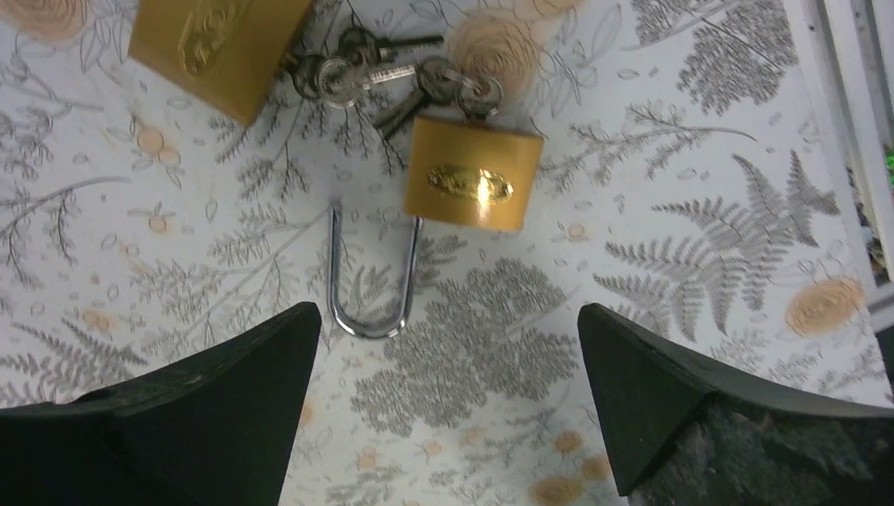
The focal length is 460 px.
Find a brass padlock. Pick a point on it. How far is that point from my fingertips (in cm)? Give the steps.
Where the fingertips would meet: at (448, 314), depth ≈ 14.9 cm
Brass padlock: at (473, 160), depth ≈ 19.9 cm
Forward = object depth - fingertip depth = 19.9 - 14.9 = 5.0 cm
Right of the fingertips ≈ 1.1 cm
Down from the fingertips ≈ -6.1 cm
Straight-line distance = sqrt(forward^2 + right^2 + down^2) = sqrt(5.0^2 + 1.1^2 + (-6.1)^2) = 8.0 cm
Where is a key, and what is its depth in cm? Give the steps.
Location: (435, 90)
Edges: (387, 139), (451, 64)
Size in the image = sqrt((451 - 387)^2 + (139 - 64)^2) = 99 px
Real size ≈ 4.3 cm
Distance = focal length * real size / size in the image = 460 * 4.3 / 99 = 20.0 cm
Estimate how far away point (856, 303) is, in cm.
26.2
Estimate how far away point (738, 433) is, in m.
0.068
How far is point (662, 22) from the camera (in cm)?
18.8
